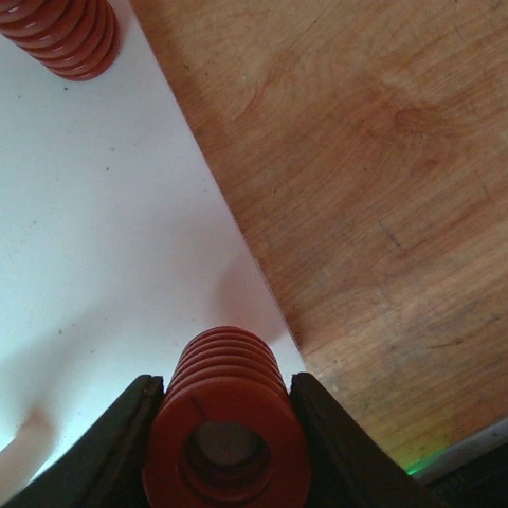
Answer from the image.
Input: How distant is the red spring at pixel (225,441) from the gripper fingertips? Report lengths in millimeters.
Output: 12 mm
